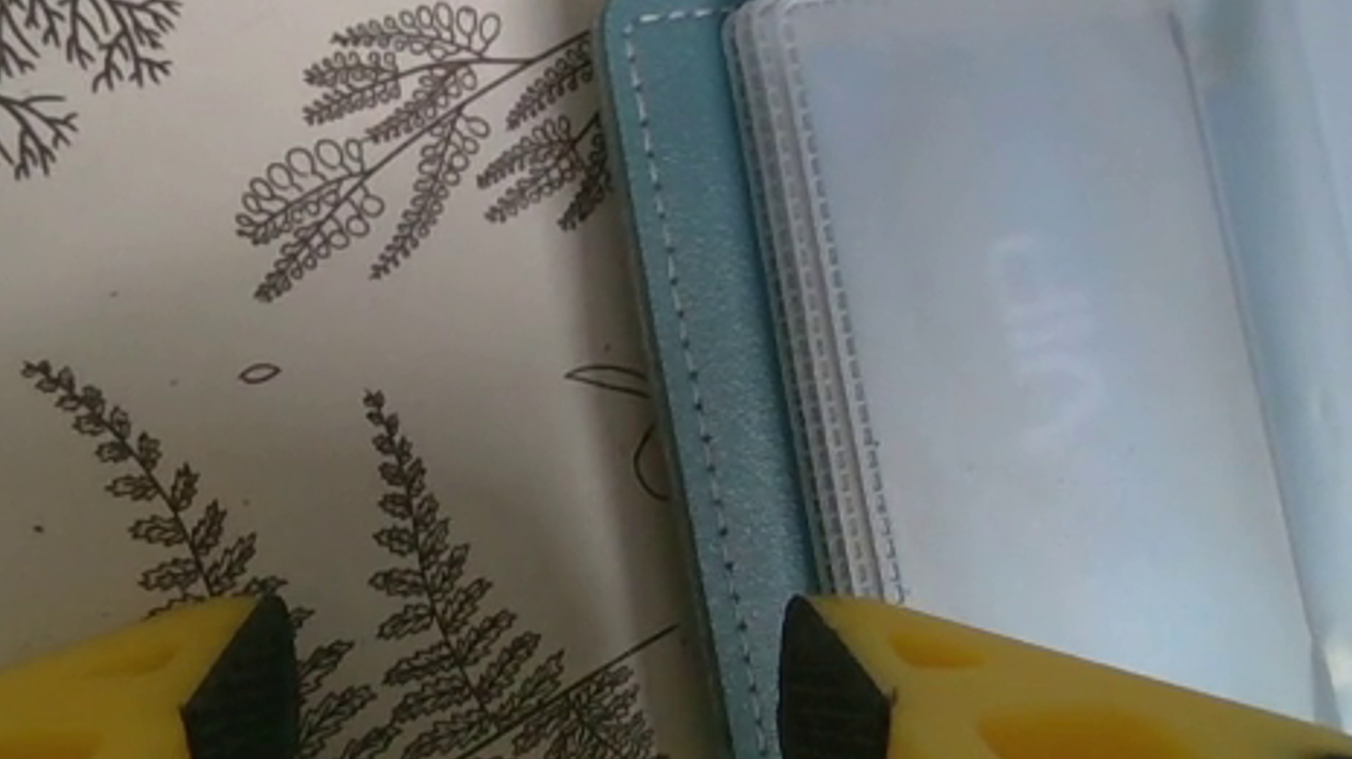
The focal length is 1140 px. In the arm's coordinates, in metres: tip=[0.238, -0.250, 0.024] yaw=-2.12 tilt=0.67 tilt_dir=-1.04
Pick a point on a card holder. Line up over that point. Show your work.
Card holder: pixel (978, 318)
Going straight down, the gripper lands at: (502, 624)
Offset right in the picture ≈ 0.046 m
Offset up in the picture ≈ 0.027 m
Picture right, in the arm's axes = (cos(yaw), sin(yaw)) = (cos(-2.12), sin(-2.12)) = (-0.522, -0.853)
Picture up, in the arm's axes = (-sin(yaw), cos(yaw)) = (0.853, -0.522)
Move = offset right · picture right + offset up · picture up = 0.046 · (-0.522, -0.853) + 0.027 · (0.853, -0.522) = (-0.001, -0.053) m
Goal = tip + move = (0.238, -0.250) + (-0.001, -0.053) = (0.237, -0.303) m
Length of the move = √((-0.001)² + (-0.053)²) = 0.053 m
Lined up before the move (within 0.02 m)? 0.053 ≥ 0.02, so no
